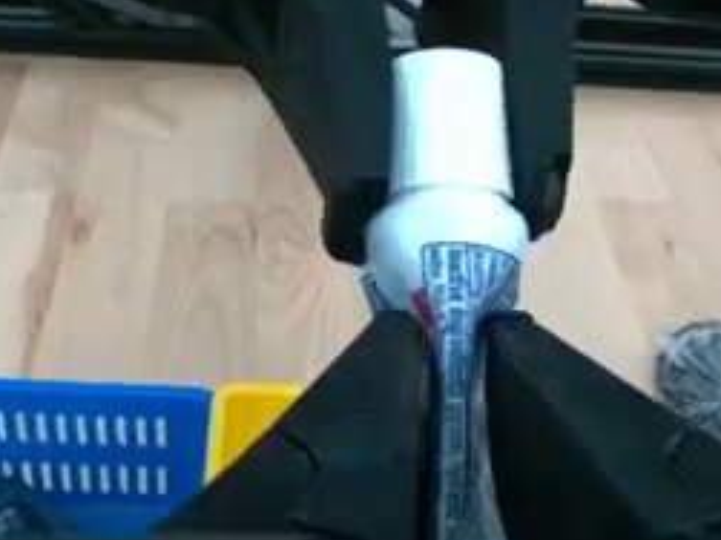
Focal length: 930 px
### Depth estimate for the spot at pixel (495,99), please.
Roughly 4.4 in from the viewpoint.

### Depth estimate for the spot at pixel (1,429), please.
Roughly 13.1 in from the viewpoint.

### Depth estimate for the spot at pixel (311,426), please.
Roughly 3.0 in from the viewpoint.

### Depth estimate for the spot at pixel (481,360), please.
Roughly 4.0 in from the viewpoint.

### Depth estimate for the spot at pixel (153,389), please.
Roughly 12.9 in from the viewpoint.

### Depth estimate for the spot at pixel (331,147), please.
Roughly 4.4 in from the viewpoint.

